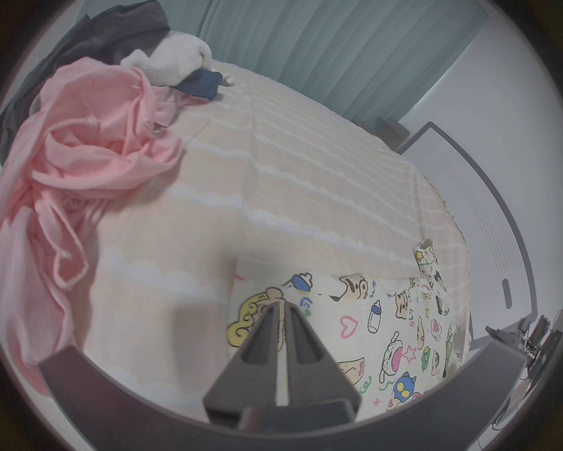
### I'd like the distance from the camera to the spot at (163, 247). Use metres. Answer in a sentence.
Along the camera's viewing axis, the spot at (163, 247) is 0.094 metres out.

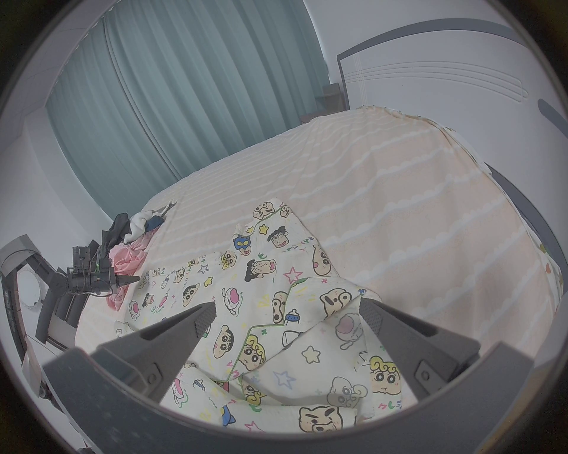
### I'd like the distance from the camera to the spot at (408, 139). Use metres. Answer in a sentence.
Along the camera's viewing axis, the spot at (408, 139) is 0.261 metres out.

